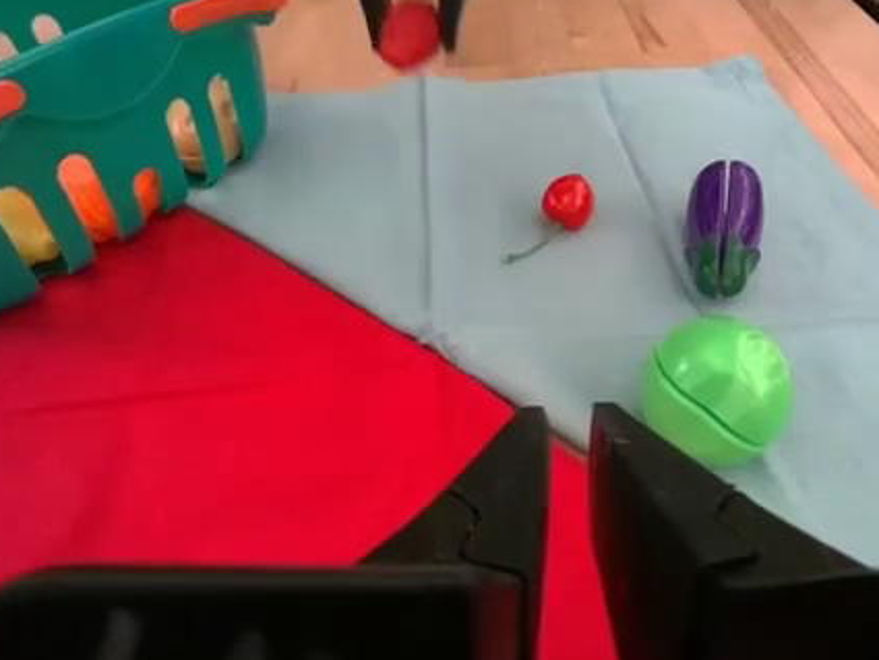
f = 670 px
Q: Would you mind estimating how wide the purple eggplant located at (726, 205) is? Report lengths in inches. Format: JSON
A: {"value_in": 1.2}
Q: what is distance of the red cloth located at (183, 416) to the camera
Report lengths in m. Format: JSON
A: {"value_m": 0.241}
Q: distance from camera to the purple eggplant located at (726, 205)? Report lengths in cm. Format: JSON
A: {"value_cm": 28.8}
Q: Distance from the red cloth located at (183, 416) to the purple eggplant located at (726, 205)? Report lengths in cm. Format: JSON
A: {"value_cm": 23.3}
